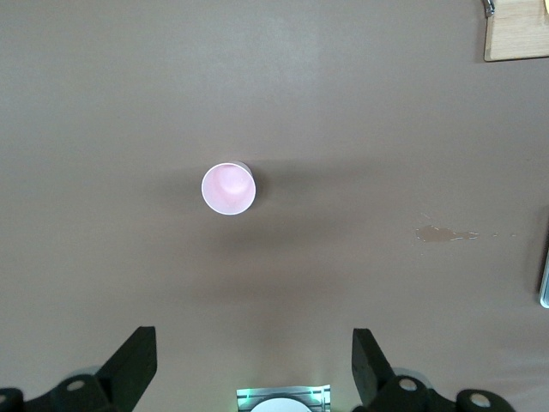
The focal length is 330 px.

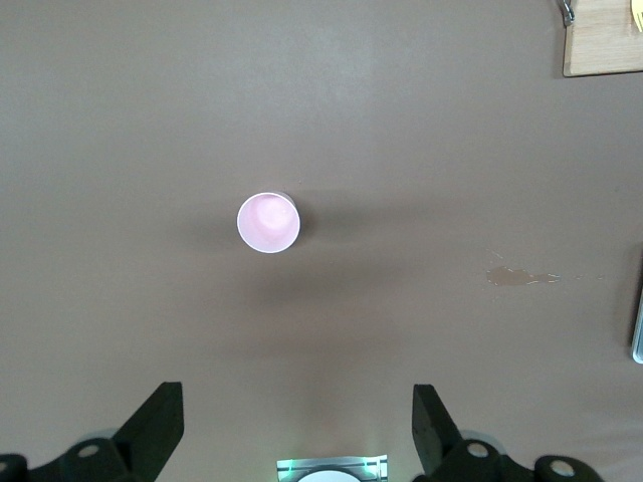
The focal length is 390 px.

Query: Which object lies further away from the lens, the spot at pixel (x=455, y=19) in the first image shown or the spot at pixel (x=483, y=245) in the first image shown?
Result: The spot at pixel (x=483, y=245) in the first image shown.
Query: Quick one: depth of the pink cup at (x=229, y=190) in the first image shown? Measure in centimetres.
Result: 54.3 cm.
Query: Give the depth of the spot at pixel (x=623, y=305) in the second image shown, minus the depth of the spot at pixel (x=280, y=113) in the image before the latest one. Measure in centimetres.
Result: 8.5 cm.
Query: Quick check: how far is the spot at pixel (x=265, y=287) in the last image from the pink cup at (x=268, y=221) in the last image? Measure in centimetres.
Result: 10.4 cm.
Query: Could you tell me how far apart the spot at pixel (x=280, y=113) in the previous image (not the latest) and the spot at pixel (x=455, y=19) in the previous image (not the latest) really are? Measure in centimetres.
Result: 29.0 cm.
